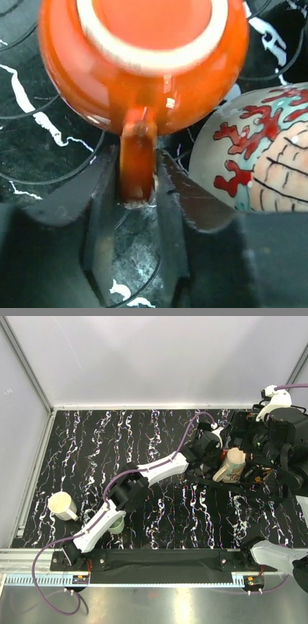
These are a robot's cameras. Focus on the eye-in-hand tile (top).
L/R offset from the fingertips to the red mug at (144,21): right 0.3 centimeters
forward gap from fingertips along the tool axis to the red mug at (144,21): 1.1 centimeters
